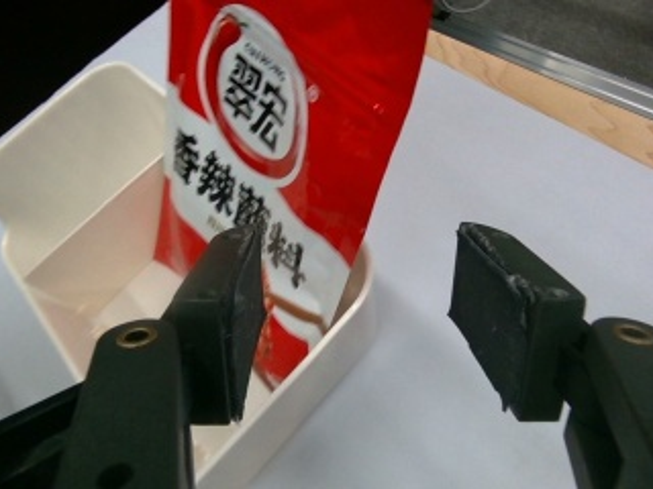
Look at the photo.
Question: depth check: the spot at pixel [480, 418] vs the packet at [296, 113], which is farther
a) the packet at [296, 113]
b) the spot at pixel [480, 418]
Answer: b) the spot at pixel [480, 418]

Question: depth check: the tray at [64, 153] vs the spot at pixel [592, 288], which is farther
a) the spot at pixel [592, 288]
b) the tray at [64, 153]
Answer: b) the tray at [64, 153]

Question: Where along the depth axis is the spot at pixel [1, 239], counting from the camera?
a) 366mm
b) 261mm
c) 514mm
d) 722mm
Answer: a) 366mm

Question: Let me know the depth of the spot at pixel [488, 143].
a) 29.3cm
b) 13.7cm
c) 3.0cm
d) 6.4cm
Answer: a) 29.3cm

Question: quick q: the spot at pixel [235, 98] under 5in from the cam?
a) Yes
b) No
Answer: b) No

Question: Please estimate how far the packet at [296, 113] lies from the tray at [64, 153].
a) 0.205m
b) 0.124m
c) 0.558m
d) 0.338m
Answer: a) 0.205m

